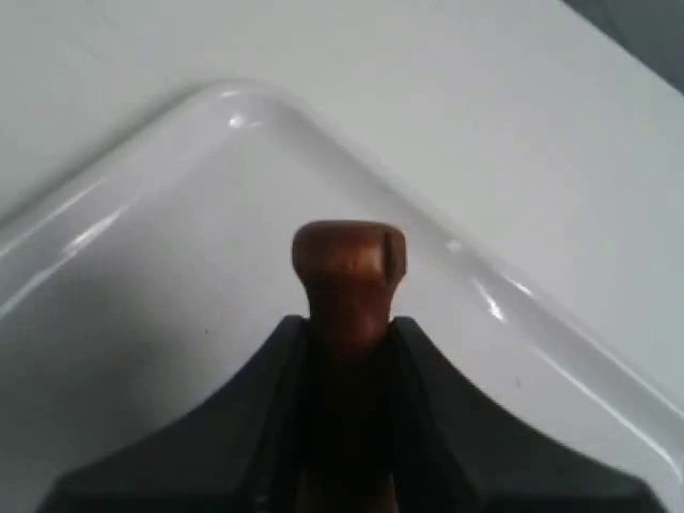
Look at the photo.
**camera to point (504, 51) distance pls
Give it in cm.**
approximately 29.1 centimetres

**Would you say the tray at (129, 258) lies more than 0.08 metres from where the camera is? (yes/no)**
yes

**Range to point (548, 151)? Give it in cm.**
approximately 26.8 centimetres

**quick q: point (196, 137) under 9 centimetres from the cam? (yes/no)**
no

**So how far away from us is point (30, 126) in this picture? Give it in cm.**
approximately 18.1 centimetres

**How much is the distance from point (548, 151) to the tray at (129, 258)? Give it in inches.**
approximately 8.1 inches

